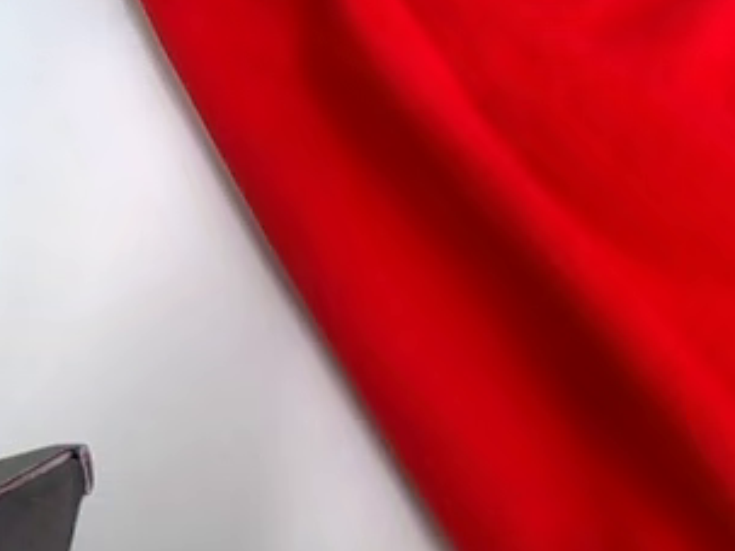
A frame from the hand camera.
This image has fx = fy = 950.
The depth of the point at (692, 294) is 0.157 m.
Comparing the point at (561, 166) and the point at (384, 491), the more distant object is the point at (561, 166).
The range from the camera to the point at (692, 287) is 0.158 m.
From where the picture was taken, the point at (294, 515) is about 0.138 m away.
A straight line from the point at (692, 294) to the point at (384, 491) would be 0.061 m long.
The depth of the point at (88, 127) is 0.187 m.
